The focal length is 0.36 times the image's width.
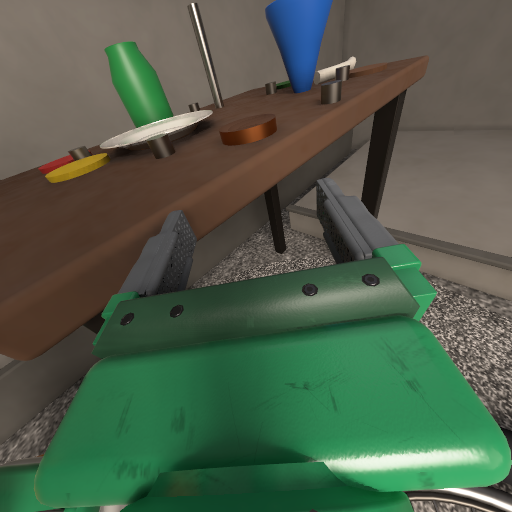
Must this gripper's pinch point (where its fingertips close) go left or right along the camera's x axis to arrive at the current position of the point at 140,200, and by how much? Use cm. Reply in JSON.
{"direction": "left", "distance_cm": 9.3}

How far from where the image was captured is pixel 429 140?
1555 millimetres

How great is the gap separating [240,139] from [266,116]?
53 millimetres

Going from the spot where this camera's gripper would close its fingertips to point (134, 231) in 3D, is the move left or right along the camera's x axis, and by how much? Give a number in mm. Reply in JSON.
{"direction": "left", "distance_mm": 78}

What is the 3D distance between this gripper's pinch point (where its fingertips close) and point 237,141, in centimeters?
12.7

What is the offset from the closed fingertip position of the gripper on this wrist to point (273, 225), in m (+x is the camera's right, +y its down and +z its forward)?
(0.098, -0.132, 0.946)

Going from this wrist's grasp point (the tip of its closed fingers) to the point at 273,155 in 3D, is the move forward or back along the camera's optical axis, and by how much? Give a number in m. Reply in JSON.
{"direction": "forward", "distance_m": 0.054}

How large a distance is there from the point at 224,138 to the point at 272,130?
56mm

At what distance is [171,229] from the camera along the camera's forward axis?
0.418 feet

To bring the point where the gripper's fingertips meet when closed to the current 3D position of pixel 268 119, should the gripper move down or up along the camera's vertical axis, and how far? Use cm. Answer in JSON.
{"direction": "up", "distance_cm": 12.3}

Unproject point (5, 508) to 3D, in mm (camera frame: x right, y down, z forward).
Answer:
(-511, 515, 416)

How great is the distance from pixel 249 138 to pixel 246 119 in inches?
2.20

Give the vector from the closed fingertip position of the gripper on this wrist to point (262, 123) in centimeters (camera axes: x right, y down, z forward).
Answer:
(1.1, -11.3, 7.3)

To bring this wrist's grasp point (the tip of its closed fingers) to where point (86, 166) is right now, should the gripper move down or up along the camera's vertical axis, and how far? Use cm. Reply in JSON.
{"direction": "up", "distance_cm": 9.6}

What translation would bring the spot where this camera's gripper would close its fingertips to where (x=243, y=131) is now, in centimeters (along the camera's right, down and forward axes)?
(-1.0, -10.3, 7.2)

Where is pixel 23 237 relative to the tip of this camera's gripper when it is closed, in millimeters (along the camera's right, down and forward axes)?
(-185, 17, 15)

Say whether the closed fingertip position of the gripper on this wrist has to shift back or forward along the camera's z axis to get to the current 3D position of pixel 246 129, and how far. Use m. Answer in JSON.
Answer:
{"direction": "forward", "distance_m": 0.070}

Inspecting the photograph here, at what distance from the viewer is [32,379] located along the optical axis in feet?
2.548

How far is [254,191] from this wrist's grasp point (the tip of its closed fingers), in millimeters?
61

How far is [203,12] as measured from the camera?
93.2 cm
